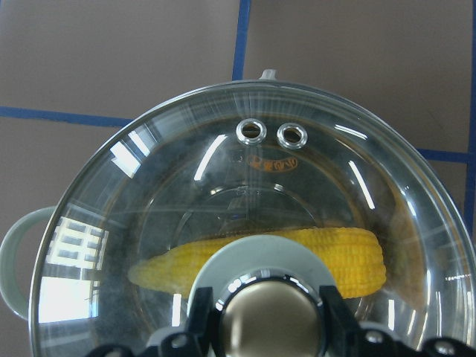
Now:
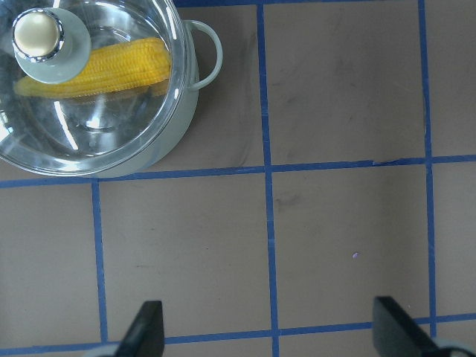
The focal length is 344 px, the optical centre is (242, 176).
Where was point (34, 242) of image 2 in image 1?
out of view
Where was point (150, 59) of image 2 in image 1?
[364, 273]
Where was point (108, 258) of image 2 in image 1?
out of view
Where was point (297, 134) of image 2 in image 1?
out of view
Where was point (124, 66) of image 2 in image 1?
hidden
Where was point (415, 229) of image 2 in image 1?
out of view
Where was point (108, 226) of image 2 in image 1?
out of view
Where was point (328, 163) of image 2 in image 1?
out of view
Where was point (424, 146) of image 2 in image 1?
out of view
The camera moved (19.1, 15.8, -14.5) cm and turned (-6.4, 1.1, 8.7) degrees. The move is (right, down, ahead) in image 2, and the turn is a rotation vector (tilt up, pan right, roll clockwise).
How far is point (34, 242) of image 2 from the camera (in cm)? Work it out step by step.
In image 1: out of view, so can't triangulate
Depth by eye ≈ 48.0 cm
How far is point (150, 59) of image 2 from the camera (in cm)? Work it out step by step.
In image 1: (364, 273)
Lens distortion: small
Corrected for the turn = (364, 273) rotated by (6.4, -1.1, -8.7) degrees = (364, 214)
Parallax in x = 364 - 150 = 214 px
Pixels from centre = 364 - 242 = 122 px
Depth = (focal length * move right - pixels from centre * move ahead) / parallax = (344 * 19.1 - 122 * (-14.5)) / 214 = (6570.4 - (-1769)) / 214 = 8339.4 / 214 = 39.0 cm
